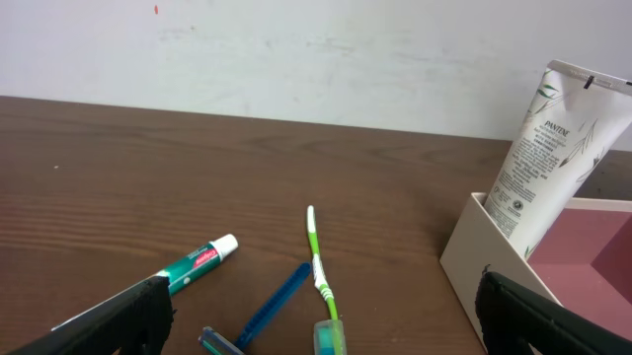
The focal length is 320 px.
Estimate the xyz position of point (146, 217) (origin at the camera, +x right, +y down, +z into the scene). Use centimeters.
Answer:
(-18.9, 4.3, 35.2)

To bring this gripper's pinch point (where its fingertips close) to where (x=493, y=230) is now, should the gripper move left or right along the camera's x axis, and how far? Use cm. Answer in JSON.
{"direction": "right", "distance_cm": 14.6}

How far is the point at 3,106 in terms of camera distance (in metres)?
0.523

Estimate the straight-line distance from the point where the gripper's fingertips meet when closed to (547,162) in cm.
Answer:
22.0

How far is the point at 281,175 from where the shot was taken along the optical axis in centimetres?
45.5

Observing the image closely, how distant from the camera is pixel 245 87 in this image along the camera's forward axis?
575 mm

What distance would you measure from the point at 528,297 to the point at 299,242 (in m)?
0.287

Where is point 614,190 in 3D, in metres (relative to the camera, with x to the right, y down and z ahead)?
(0.496, 0.021, 0.531)

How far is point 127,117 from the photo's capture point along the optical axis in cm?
54.7

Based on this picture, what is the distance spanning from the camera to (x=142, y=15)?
1.655 feet

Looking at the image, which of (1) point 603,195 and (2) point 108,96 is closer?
(1) point 603,195

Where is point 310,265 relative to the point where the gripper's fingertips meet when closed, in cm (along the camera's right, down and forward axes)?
(-0.7, 5.4, 22.7)

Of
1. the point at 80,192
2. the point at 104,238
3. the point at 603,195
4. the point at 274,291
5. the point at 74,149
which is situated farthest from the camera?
the point at 603,195

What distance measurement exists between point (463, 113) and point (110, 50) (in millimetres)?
647

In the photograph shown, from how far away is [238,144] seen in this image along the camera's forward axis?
514 millimetres

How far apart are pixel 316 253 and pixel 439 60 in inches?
17.00

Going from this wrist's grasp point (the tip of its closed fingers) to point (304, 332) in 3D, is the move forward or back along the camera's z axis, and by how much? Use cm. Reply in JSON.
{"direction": "forward", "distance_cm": 16.6}

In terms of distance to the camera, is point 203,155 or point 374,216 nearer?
point 374,216

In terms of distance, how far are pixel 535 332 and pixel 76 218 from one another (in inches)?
16.00

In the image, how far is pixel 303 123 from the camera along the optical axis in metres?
0.611

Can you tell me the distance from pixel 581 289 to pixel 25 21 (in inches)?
33.09

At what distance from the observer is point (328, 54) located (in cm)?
55.1

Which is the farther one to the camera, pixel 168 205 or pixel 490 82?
pixel 490 82

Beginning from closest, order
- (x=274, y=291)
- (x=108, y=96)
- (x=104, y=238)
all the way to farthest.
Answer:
(x=274, y=291)
(x=104, y=238)
(x=108, y=96)

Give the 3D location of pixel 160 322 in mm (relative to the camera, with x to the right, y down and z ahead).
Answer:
(-46, 42, 92)

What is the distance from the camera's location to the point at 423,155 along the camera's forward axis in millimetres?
561

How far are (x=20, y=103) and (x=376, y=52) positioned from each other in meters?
0.618
